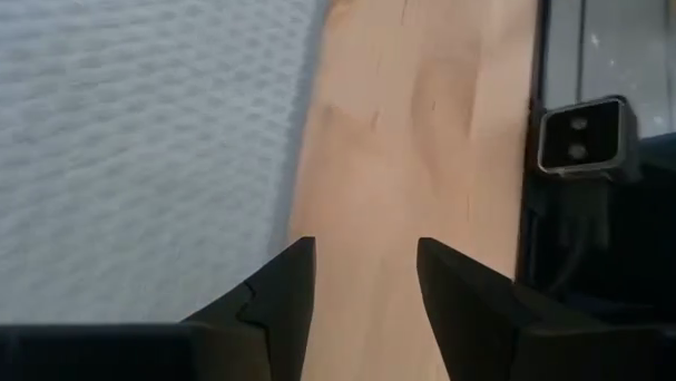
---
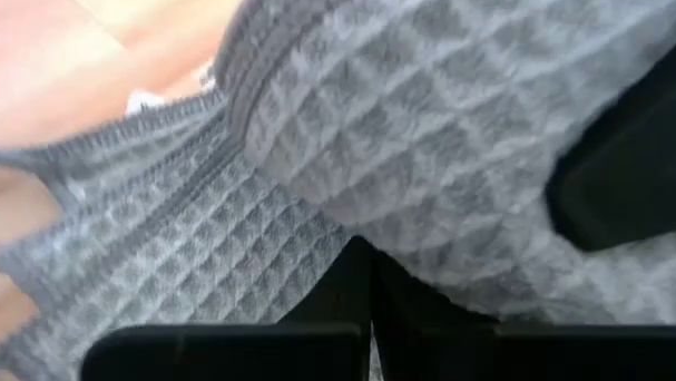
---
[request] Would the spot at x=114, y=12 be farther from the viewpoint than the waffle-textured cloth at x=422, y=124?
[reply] Yes.
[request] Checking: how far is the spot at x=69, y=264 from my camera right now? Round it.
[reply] 10cm.
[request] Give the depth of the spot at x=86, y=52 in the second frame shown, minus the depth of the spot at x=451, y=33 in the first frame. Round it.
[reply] -8cm.
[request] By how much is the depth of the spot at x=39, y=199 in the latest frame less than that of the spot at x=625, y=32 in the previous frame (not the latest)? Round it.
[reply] 28cm.
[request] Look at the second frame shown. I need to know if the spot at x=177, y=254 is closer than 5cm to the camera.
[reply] No.
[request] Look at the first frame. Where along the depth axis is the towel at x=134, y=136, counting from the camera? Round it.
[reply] 11cm.
